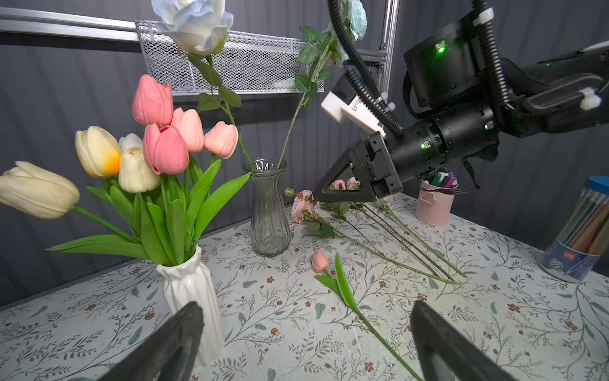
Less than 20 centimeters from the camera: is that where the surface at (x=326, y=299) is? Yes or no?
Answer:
No.
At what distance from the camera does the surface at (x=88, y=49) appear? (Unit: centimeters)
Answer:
39.5 centimeters.
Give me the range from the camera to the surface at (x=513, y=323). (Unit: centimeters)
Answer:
37.8 centimeters.
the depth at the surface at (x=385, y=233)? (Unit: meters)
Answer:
0.607 meters.
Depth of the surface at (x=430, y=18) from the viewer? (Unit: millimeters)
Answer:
679 millimeters.
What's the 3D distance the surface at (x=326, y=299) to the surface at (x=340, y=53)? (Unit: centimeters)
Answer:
50.2 centimeters.
